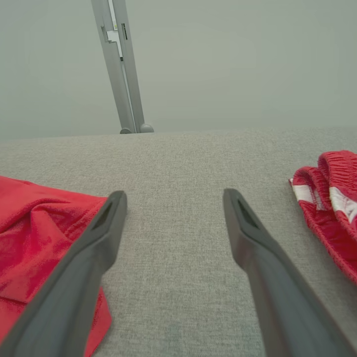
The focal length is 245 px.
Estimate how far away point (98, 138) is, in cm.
42.0
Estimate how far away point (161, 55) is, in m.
0.61
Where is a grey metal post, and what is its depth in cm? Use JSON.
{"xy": [119, 65], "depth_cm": 63.2}
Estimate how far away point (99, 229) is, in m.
0.09
